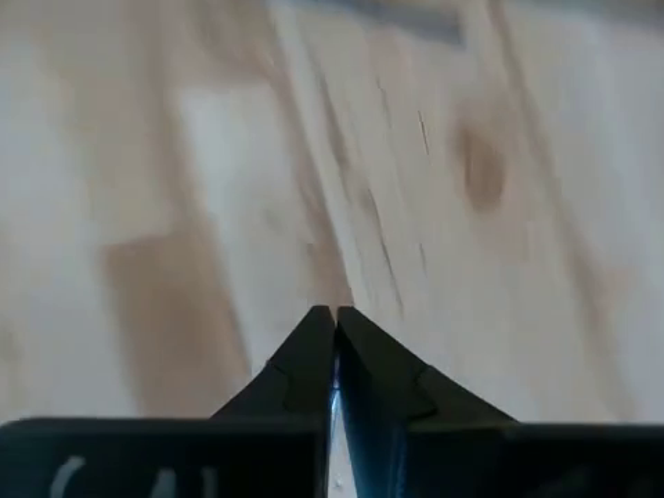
Prompt: distance from camera to the point at (505, 54) in centimetres?
Response: About 18.5 cm.

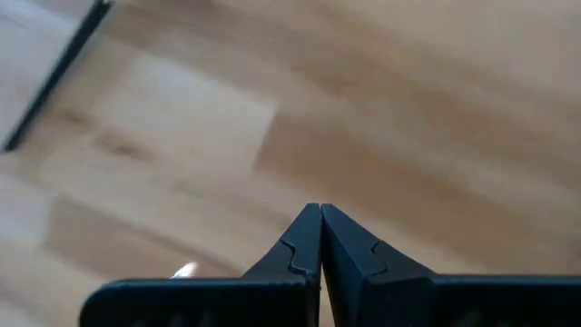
Prompt: distance from camera to the point at (551, 224) in centimetres?
Response: About 13.3 cm.

